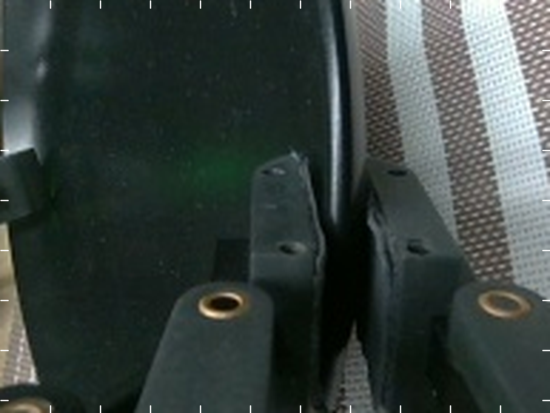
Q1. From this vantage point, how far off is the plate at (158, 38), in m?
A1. I'd estimate 0.188 m.

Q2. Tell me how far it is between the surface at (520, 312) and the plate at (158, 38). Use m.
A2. Estimated: 0.149 m.

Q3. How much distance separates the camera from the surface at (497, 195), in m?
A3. Depth: 0.142 m.

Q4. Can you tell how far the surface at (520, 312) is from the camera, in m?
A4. 0.069 m from the camera.

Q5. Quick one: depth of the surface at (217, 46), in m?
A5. 0.164 m from the camera.

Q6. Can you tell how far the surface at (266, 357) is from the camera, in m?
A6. Approximately 0.064 m.

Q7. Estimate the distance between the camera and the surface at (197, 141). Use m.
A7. 0.176 m from the camera.

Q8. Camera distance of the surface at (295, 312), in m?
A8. Around 0.078 m.

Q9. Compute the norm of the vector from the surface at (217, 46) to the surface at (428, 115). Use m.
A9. It's about 0.059 m.

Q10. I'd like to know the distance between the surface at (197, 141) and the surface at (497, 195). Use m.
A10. Roughly 0.082 m in a straight line.

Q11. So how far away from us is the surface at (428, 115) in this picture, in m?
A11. That's 0.160 m.

